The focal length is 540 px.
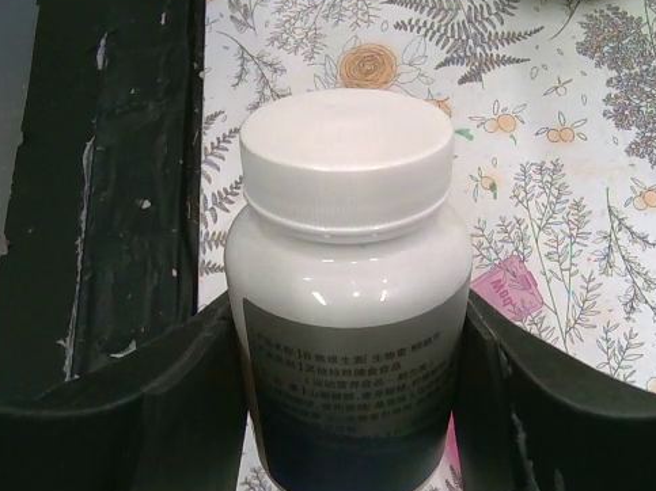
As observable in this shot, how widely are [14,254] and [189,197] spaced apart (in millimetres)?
118

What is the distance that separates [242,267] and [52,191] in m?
0.313

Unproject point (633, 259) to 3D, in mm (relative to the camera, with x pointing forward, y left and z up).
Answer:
(286, -170, -8)

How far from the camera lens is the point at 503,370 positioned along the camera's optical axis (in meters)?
0.090

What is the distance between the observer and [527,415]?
7.7cm

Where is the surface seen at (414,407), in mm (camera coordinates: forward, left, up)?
(106, -17, -32)

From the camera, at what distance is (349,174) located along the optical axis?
82 mm

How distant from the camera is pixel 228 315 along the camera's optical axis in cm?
11.9

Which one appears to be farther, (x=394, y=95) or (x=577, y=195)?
(x=577, y=195)

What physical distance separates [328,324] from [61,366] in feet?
0.930

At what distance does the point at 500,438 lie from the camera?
90 millimetres

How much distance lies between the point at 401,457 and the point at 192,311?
230mm

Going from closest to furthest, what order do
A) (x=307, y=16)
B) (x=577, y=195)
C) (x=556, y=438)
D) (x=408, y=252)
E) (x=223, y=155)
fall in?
(x=556, y=438) < (x=408, y=252) < (x=577, y=195) < (x=223, y=155) < (x=307, y=16)

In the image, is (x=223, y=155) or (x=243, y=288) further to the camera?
(x=223, y=155)

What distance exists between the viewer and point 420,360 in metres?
0.099

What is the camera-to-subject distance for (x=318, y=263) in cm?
9.1

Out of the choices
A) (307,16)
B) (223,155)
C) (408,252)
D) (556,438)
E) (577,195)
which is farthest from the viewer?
(307,16)

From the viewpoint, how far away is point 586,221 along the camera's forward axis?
0.297 meters

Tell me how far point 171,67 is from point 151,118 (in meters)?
0.042

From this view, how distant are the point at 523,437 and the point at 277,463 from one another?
0.064 m

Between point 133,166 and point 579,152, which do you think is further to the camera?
point 133,166

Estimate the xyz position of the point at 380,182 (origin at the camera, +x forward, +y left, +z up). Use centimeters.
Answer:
(8.2, -0.8, 1.0)

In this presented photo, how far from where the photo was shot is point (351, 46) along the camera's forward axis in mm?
358
